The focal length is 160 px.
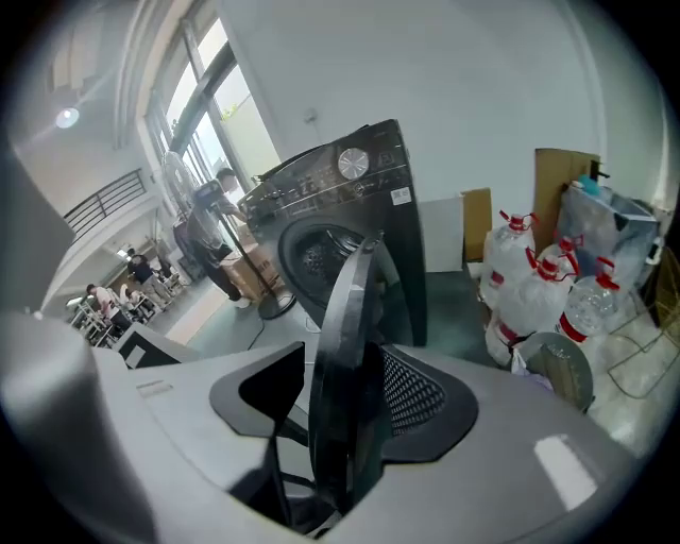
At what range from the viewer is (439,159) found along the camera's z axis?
2.372 ft

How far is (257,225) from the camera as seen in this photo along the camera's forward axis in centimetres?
52.8

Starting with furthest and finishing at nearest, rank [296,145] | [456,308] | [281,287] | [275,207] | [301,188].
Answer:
[281,287] > [296,145] > [456,308] > [275,207] > [301,188]

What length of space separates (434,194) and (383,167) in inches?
31.35

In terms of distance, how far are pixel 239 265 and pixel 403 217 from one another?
1.379 metres

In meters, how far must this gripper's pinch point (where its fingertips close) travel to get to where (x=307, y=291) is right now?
0.607

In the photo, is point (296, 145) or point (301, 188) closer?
point (301, 188)

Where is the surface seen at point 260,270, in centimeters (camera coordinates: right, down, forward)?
(-75.9, 3.0, 143.2)

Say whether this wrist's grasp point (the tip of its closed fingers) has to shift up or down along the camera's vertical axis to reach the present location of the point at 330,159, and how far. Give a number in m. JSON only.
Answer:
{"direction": "up", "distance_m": 0.281}

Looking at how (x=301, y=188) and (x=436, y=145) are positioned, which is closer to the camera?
(x=301, y=188)

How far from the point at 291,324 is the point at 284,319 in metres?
0.103

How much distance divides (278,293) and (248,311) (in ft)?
1.240

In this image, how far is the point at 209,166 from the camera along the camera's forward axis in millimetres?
1727

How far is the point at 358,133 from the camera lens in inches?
10.10

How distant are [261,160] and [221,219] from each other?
93.4 cm

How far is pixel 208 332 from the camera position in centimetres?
134.9

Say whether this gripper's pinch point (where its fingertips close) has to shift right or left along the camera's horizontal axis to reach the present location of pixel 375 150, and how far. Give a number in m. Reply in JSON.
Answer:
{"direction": "right", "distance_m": 0.074}

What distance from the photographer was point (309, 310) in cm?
79.1

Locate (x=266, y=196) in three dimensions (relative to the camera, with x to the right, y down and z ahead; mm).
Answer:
(-220, -210, 426)

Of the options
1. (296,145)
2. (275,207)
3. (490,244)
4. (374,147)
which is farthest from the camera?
(296,145)

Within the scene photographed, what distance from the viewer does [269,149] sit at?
131.0 cm

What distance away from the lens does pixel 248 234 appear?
5.020 feet

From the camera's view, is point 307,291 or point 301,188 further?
point 307,291

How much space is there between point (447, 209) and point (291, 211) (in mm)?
754

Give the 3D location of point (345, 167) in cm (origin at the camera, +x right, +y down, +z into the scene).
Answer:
(1.0, -20.5, 29.8)

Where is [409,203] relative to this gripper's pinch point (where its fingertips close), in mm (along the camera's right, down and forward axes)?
(152, -188, 205)

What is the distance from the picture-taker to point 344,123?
0.779 metres
